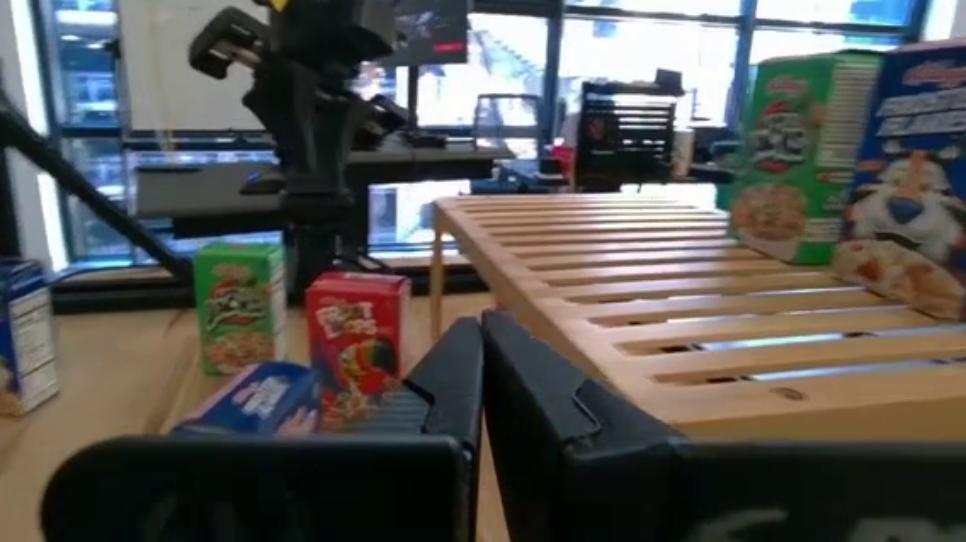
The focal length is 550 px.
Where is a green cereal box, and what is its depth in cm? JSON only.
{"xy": [238, 269], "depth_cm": 50.6}
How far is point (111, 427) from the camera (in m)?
0.444
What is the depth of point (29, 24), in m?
2.967
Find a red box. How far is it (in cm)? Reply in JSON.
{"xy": [356, 301], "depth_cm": 42.2}
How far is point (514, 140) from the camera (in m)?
3.669
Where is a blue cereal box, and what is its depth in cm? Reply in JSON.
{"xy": [900, 254], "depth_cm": 26.2}
